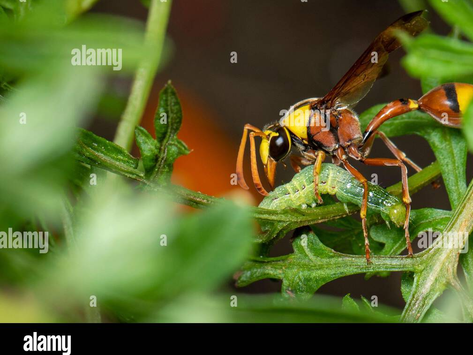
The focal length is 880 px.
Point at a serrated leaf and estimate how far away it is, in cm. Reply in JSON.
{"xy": [314, 267], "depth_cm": 8.4}
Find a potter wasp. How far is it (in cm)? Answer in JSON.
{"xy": [344, 126], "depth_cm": 10.8}
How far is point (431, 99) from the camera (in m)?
0.10
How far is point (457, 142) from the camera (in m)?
0.09
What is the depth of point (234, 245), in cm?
5.3
